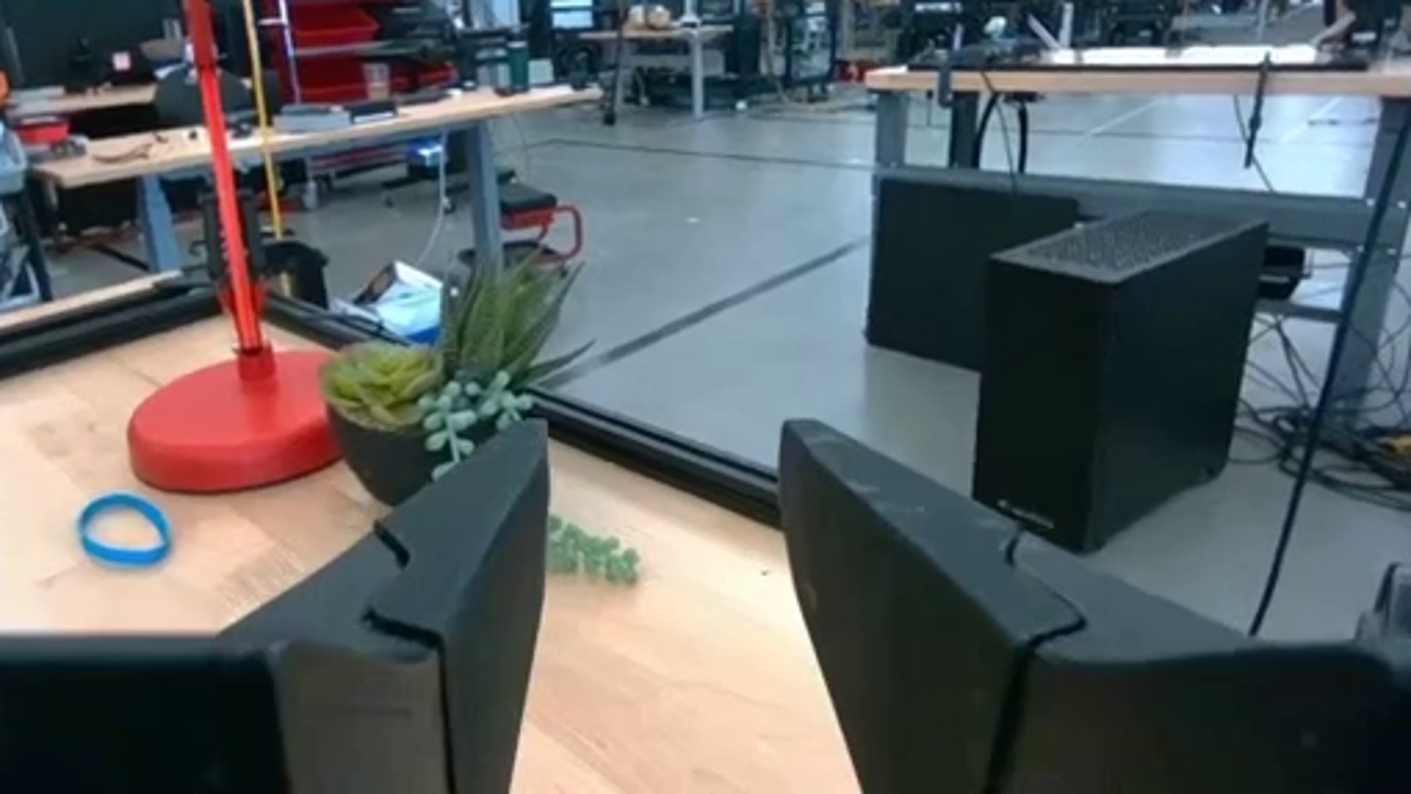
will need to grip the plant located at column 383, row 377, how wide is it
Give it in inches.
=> 2.3in
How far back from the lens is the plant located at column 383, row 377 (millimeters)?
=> 437mm
